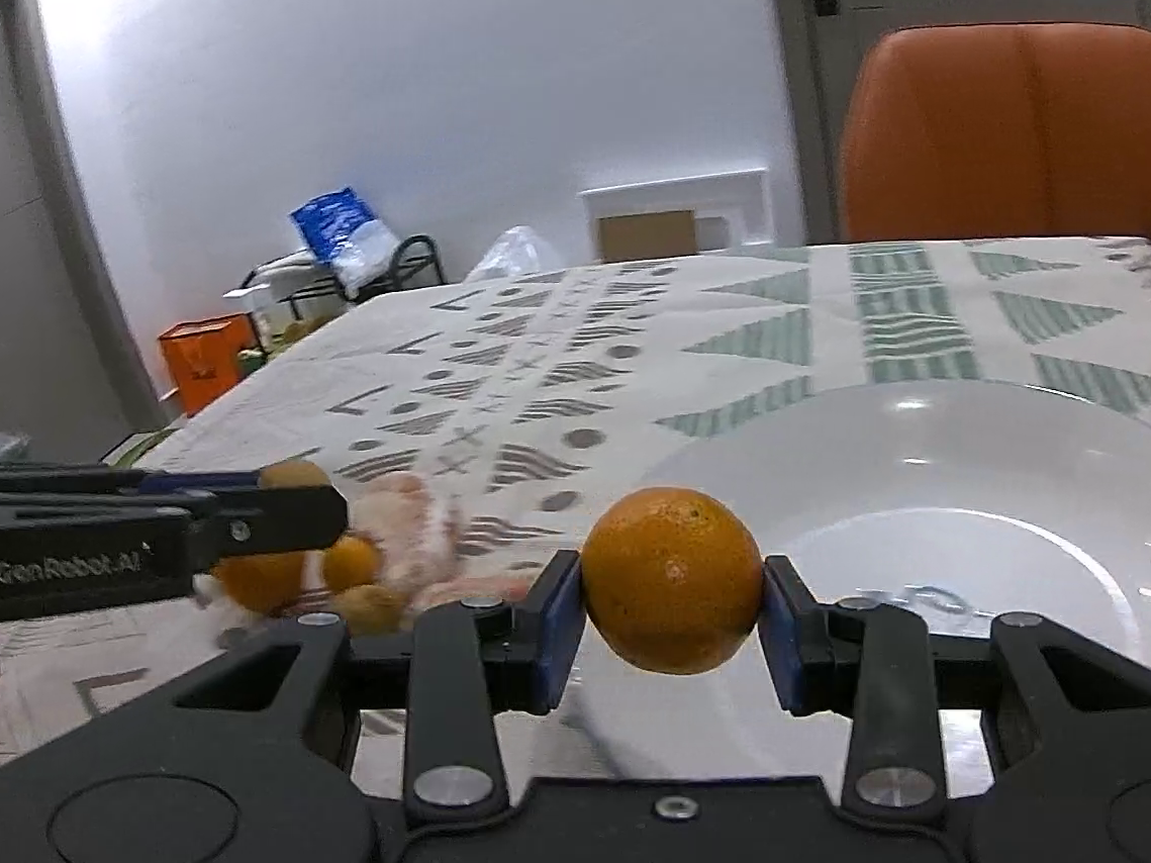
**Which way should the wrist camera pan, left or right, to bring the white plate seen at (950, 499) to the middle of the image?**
right

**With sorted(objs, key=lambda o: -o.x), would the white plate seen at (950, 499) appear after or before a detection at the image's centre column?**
before

